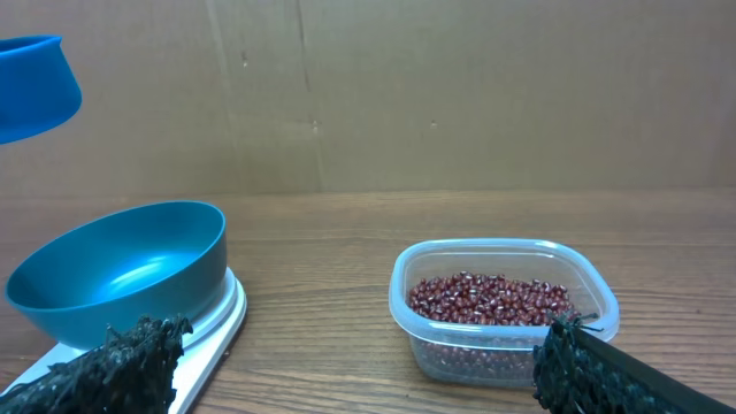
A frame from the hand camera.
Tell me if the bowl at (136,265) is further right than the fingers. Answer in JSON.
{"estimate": false}
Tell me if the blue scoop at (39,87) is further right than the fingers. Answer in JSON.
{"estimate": false}
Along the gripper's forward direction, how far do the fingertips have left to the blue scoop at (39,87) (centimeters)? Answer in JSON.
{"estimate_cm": 15.6}
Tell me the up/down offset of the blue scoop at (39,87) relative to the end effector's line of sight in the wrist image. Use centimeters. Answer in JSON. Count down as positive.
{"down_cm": -4.3}
